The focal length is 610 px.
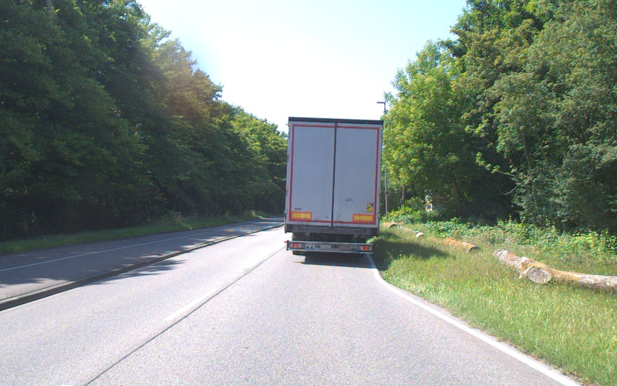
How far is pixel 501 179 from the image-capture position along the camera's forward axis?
34.0 m

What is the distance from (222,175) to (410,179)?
90.2 ft

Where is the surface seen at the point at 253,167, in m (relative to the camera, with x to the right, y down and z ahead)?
(-6.20, -2.70, 69.05)

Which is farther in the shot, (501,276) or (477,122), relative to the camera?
(477,122)

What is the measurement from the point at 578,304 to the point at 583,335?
6.53 ft

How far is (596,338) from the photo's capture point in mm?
5825

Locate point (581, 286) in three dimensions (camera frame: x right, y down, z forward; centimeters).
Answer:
(479, 156, 1078)

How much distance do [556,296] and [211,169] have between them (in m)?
51.7

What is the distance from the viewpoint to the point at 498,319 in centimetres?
764

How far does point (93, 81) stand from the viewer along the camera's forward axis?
30734mm

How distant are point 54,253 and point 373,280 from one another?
1146 cm

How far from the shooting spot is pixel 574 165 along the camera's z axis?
23173 mm

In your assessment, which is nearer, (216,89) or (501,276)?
(501,276)

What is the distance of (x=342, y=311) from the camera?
896 centimetres

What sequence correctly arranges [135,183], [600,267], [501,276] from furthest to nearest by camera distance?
[135,183], [600,267], [501,276]

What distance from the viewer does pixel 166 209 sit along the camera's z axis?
49178mm

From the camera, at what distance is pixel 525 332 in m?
6.86

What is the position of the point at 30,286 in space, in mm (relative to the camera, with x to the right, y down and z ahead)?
(-5490, 1762, 12014)

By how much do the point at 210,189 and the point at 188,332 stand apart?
47772 mm

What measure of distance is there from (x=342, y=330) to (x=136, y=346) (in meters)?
2.48

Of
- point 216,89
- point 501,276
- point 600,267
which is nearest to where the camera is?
point 501,276

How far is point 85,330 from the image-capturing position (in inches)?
306

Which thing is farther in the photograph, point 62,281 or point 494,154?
point 494,154
